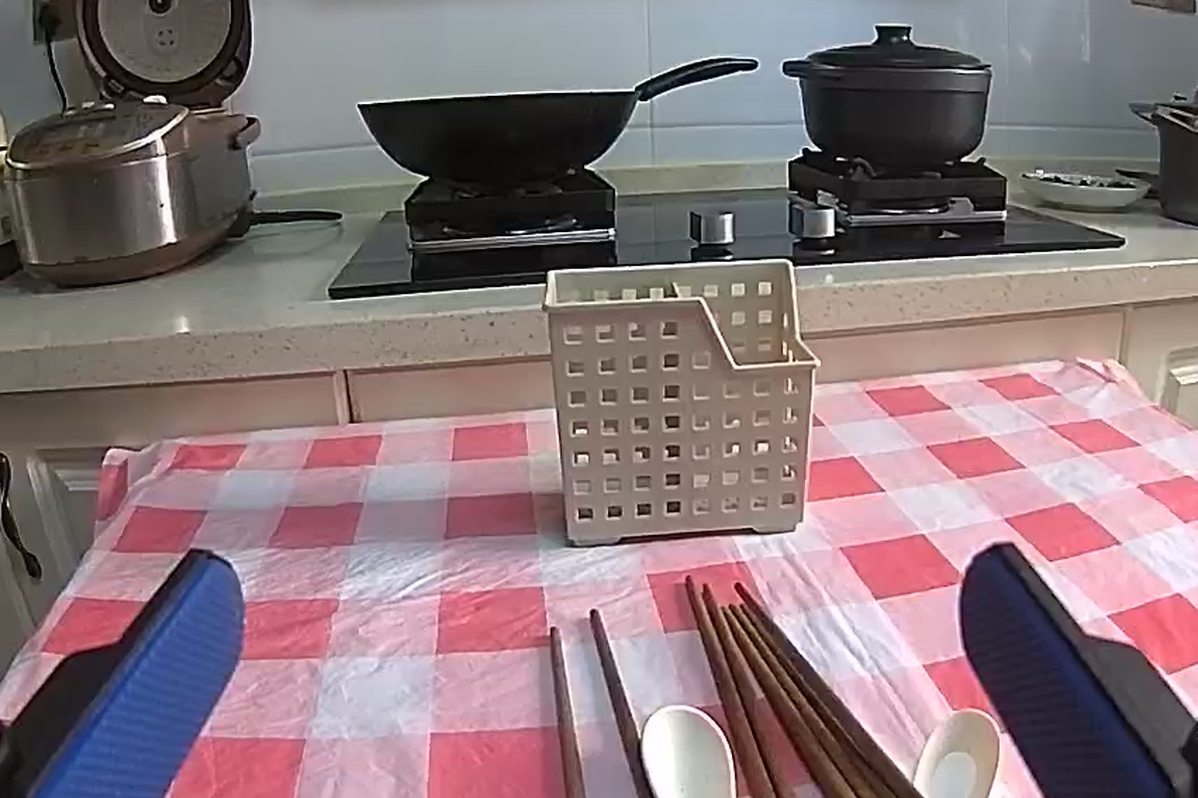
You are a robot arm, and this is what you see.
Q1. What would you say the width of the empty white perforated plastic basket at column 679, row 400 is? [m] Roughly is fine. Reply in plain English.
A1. The real width of the empty white perforated plastic basket at column 679, row 400 is roughly 0.14 m.

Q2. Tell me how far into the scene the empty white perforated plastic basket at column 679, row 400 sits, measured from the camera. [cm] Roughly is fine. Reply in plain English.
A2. The range from the camera to the empty white perforated plastic basket at column 679, row 400 is 47 cm.

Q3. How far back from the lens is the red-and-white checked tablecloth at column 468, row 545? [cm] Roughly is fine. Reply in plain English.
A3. The depth of the red-and-white checked tablecloth at column 468, row 545 is 50 cm.

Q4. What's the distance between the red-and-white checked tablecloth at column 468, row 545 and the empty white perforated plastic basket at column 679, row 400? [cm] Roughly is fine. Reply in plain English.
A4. The straight-line distance between the red-and-white checked tablecloth at column 468, row 545 and the empty white perforated plastic basket at column 679, row 400 is 16 cm.

